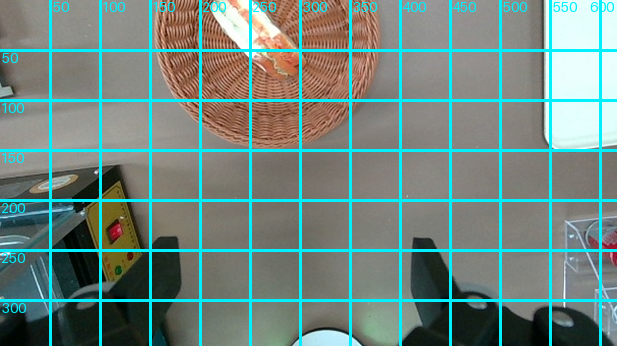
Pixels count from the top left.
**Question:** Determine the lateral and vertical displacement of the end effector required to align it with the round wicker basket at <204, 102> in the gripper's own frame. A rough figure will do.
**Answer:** 16 cm to the left and 1 cm up

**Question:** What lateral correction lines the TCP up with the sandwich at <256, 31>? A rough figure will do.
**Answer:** 8 cm to the left

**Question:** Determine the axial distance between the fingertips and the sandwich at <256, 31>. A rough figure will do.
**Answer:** 36 cm

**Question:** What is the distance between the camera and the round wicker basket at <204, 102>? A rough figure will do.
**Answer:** 55 cm

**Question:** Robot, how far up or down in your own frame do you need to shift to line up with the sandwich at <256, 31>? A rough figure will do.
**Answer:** 10 cm up

